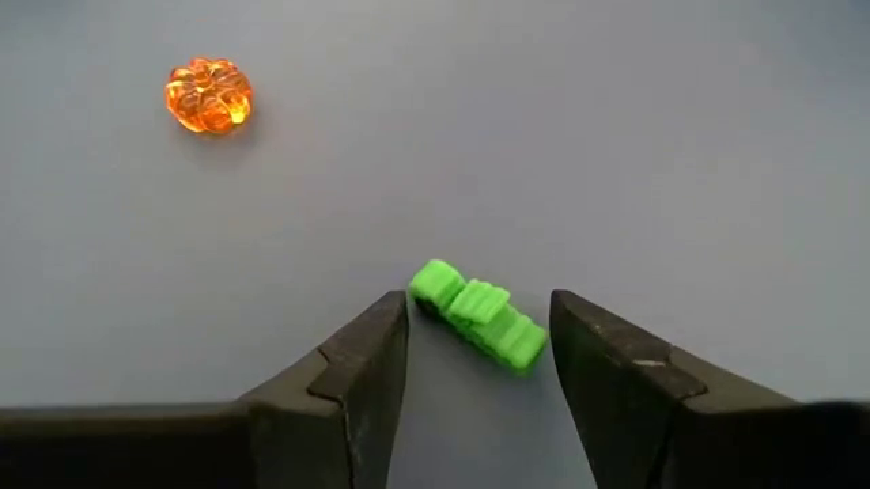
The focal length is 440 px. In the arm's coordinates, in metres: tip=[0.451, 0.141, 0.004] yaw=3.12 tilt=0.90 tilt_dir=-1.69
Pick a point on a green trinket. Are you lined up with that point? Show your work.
Green trinket: pixel (476, 313)
Where the gripper would land if lowered straight down: (476, 314)
Gap right in the image: about -0.003 m
Gap up in the image: about -0.005 m
Image right, in the arm's axes = (cos(yaw), sin(yaw)) = (cos(3.12), sin(3.12)) = (-1.000, 0.022)
Image up, in the arm's axes = (-sin(yaw), cos(yaw)) = (-0.022, -1.000)
Move = gap right * image right + gap up * image up = -0.003 * (-1.000, 0.022) + (-0.005) * (-0.022, -1.000) = (0.003, 0.005) m
New position = tip + move = (0.451, 0.141) + (0.003, 0.005) = (0.454, 0.146) m
Distance to move = sqrt(0.003^2 + 0.005^2) = 0.006 m
Lined up (within 0.02 m)? 0.006 < 0.02, so yes
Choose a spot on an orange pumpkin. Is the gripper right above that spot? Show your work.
Orange pumpkin: pixel (211, 93)
Where the gripper would land if lowered straight down: (476, 314)
Gap right in the image: about -0.075 m
Gap up in the image: about 0.058 m
Image right, in the arm's axes = (cos(yaw), sin(yaw)) = (cos(3.12), sin(3.12)) = (-1.000, 0.022)
Image up, in the arm's axes = (-sin(yaw), cos(yaw)) = (-0.022, -1.000)
Move = gap right * image right + gap up * image up = -0.075 * (-1.000, 0.022) + 0.058 * (-0.022, -1.000) = (0.074, -0.060) m
New position = tip + move = (0.451, 0.141) + (0.074, -0.060) = (0.525, 0.081) m
Distance to move = sqrt(0.074^2 + (-0.060)^2) = 0.095 m
Lined up (within 0.02 m)? 0.095 >= 0.02, so no
